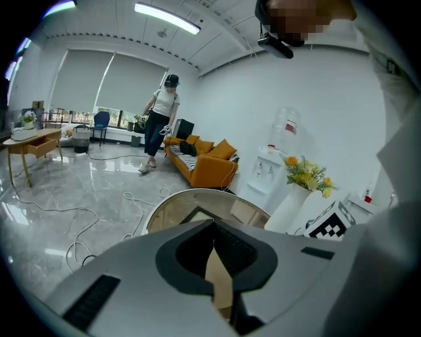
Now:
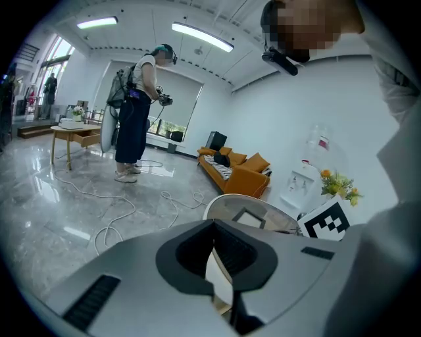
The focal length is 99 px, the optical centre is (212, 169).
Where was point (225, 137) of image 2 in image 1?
[192, 124]
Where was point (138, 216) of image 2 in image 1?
[101, 225]
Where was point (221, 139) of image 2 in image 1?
[188, 127]
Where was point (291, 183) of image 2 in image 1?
[257, 169]
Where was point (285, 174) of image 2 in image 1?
[252, 159]
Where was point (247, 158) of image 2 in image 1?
[214, 145]
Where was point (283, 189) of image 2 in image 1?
[250, 175]
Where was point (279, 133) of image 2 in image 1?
[246, 119]
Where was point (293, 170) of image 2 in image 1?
[259, 156]
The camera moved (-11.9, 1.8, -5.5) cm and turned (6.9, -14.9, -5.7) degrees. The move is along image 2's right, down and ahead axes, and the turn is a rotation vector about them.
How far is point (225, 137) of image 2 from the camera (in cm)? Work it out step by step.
Same point in image 1: (192, 124)
Lens distortion: small
Corrected for the turn = (192, 124) rotated by (-6.9, 14.9, 5.7) degrees = (222, 138)
Parallax in x = 222 − 225 = -3 px, too small to triangulate
Estimated depth ≈ 274.2 cm
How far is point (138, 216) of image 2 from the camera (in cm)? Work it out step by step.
Same point in image 1: (101, 225)
Lens distortion: too large to triangulate
Estimated depth ≈ 61.4 cm
